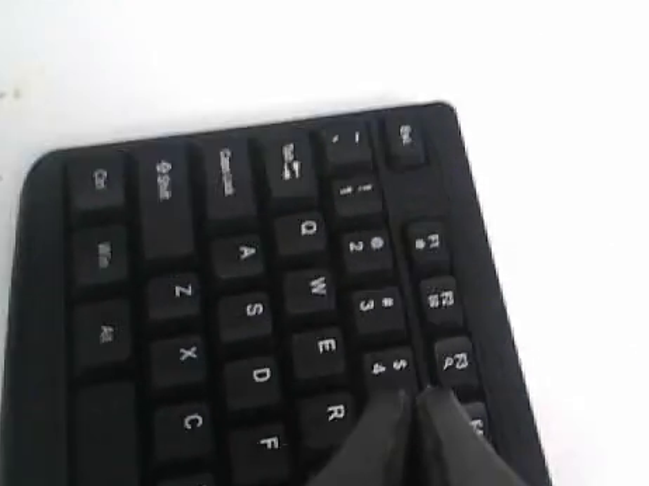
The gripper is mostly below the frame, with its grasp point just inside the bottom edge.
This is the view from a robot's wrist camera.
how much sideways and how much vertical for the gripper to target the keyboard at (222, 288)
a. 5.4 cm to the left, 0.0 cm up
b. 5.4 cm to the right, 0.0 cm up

a. 5.4 cm to the left, 0.0 cm up

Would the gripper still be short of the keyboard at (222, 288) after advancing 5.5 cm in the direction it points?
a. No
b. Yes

b. Yes

